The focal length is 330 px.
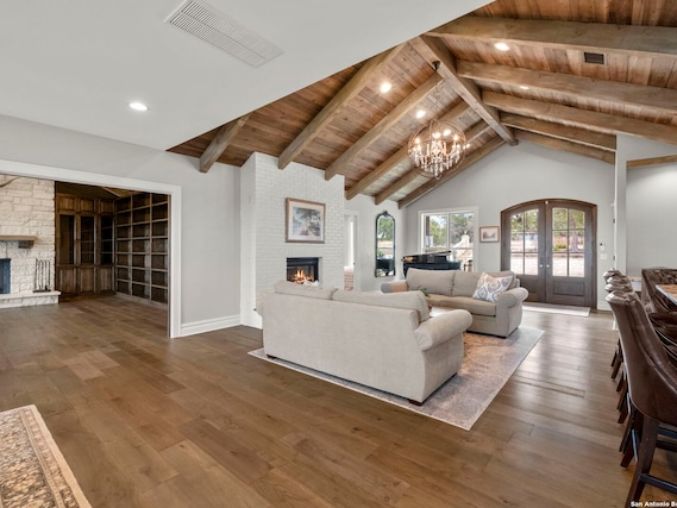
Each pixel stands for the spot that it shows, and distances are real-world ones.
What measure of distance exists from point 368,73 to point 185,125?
7.28ft

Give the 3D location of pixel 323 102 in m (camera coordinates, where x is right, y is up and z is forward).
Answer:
(-0.21, 2.18, 4.74)

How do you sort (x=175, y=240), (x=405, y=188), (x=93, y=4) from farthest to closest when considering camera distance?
(x=405, y=188) → (x=175, y=240) → (x=93, y=4)

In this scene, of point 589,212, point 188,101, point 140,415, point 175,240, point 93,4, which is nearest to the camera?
point 93,4

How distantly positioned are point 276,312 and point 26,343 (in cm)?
356

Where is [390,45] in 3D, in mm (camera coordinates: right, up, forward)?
(365, 1434, 2247)

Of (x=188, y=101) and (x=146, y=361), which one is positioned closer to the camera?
(x=188, y=101)

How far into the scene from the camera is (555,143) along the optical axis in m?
6.67

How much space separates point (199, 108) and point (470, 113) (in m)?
5.01

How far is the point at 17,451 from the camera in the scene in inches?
83.7

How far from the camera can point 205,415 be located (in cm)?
253

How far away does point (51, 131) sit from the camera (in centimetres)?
384

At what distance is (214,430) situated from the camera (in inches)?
91.8

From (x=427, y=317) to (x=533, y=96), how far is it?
4.26m

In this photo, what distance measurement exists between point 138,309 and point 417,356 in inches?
248

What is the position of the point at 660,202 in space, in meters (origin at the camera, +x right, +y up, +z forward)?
(5.35, 0.85, 5.21)

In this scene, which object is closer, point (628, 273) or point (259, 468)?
point (259, 468)

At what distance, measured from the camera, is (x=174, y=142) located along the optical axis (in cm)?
425

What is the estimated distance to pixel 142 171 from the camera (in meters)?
4.52

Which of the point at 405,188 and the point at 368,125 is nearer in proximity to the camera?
the point at 368,125

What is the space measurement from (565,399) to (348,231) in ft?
21.0

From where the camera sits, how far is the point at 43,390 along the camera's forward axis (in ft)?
9.93

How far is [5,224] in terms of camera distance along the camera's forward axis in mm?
7160
